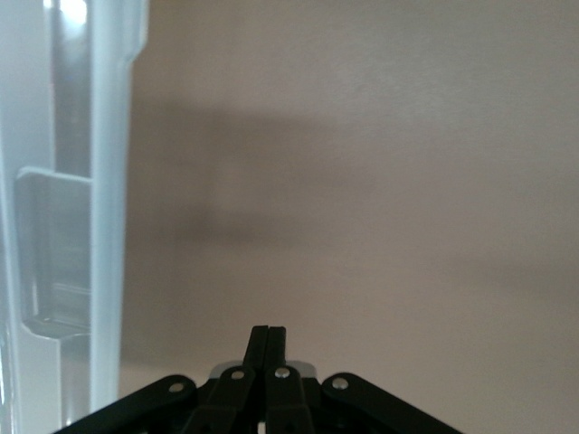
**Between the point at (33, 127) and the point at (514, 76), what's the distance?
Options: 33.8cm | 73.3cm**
33.8cm

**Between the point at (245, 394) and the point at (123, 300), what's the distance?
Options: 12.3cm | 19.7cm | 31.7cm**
31.7cm

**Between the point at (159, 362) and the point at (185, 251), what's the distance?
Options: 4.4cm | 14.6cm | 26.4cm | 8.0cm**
14.6cm

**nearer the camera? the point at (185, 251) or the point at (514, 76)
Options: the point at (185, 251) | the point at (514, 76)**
the point at (514, 76)

